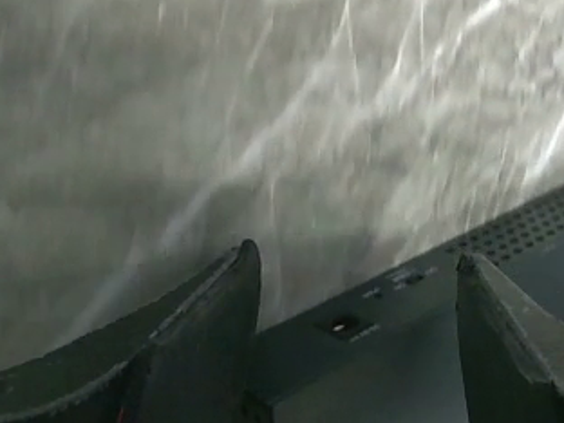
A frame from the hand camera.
Q: Find the distance between point [284, 234] and point [187, 310]. In cm, please. Just the number.
A: 5.4
Q: Tell me if point [277, 418] is nearer to the camera than 30 cm. True or false?
A: True.
Q: Estimate the camera's range to point [69, 118]. In cm, please. Just the number.
A: 12.9
Q: Please report the distance between the lens and point [187, 310]. In cm, please. Just the number.
A: 11.0
